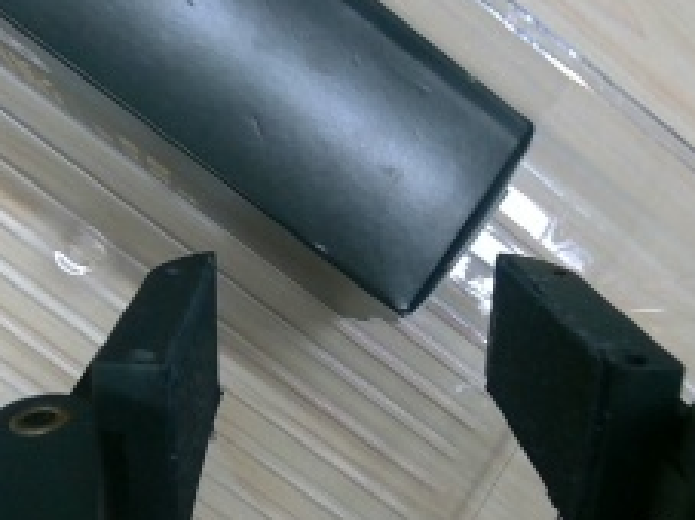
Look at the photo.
Out of the spot at column 148, row 200 and the black box at column 218, row 65, the one further from the camera is the spot at column 148, row 200.
The Euclidean distance from the spot at column 277, row 252 to the black box at column 218, row 65 measures 6.5 cm.
Straight-line distance, the spot at column 38, row 234 to the spot at column 518, row 313: 12.8 cm.
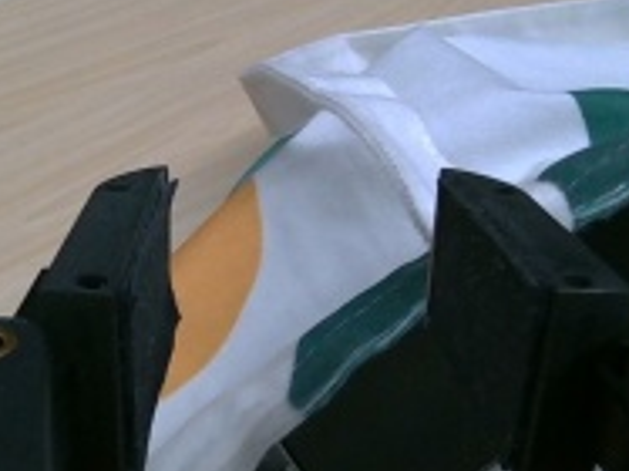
Out of the box at column 385, row 445 and the spot at column 38, row 52, the one further from the camera is the spot at column 38, row 52.
The Euclidean distance from the spot at column 8, row 193 to the box at column 385, row 445 measures 21.5 cm.
Straight-line distance, the spot at column 116, row 391 to the spot at column 435, row 48: 19.8 cm.
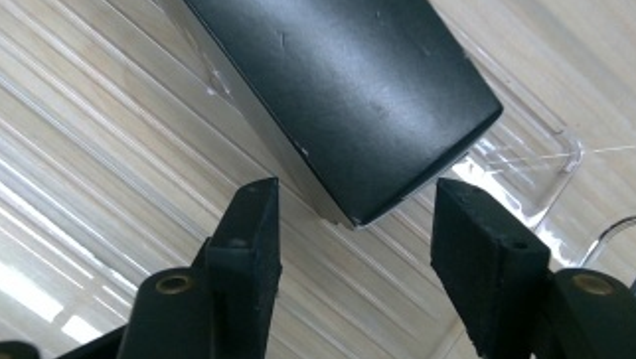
Out of the tray at column 30, row 146 and the box at column 338, row 58, the one further from the camera is the tray.
The Euclidean distance from the box at column 338, row 58 to the tray at column 30, row 146 measures 11.0 cm.
Straight-line distance, the spot at column 421, row 202 to the spot at column 241, row 227: 10.2 cm.
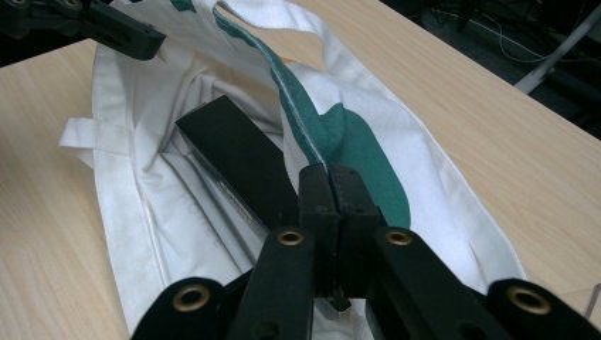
Out of the spot at column 359, row 21 and the white cloth tote bag at column 142, row 213, the one further from the camera is the spot at column 359, row 21.
The Euclidean distance from the spot at column 152, row 148 to the white cloth tote bag at column 142, row 213 measures 5.5 cm.
Straight-line distance, the spot at column 197, row 286 to the spot at column 596, row 165: 45.1 cm.
